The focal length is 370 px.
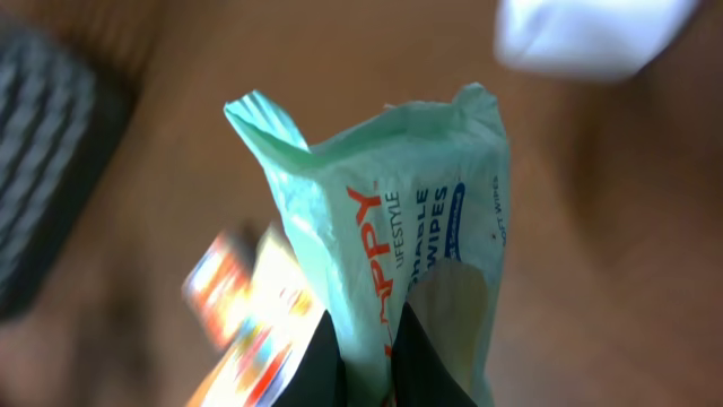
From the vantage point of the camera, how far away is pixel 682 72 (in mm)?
224

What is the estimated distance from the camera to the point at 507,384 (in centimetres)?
23.9

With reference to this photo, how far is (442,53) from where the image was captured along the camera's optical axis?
28.4 cm

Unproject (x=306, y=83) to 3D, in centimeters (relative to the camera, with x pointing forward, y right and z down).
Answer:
(32.8, -4.6, -10.6)

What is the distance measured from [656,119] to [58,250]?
0.590 meters

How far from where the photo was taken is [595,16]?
20.6 centimetres

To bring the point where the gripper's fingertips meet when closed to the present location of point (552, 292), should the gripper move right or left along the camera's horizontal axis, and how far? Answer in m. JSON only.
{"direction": "right", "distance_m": 0.126}

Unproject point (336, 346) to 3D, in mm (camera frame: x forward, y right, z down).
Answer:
(73, -4, 29)

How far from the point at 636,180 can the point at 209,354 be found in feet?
1.182

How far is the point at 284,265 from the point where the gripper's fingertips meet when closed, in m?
0.173

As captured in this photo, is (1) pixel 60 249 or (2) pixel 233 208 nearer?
(2) pixel 233 208

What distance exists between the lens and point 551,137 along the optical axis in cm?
24.7

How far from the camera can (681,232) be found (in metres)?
0.215

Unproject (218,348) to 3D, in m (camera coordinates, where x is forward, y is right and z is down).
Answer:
(0.329, -0.126, 0.132)

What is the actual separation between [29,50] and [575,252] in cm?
48.7

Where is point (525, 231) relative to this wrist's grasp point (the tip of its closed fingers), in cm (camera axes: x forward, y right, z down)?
(15.1, 11.3, -1.5)

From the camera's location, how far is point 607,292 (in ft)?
0.737

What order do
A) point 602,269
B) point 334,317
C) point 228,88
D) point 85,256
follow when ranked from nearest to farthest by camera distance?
point 334,317 < point 602,269 < point 228,88 < point 85,256

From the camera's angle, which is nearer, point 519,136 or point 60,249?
point 519,136

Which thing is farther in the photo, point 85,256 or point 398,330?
point 85,256

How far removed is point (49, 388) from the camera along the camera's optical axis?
1.343 feet

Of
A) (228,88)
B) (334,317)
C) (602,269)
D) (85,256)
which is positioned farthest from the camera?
(85,256)

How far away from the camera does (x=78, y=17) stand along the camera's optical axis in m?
0.475

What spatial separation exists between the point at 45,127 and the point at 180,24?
170 mm

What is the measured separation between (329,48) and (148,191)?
0.240 metres

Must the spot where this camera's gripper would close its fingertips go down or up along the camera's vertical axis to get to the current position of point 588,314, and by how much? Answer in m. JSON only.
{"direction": "down", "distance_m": 0.036}

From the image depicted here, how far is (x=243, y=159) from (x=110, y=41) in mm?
271
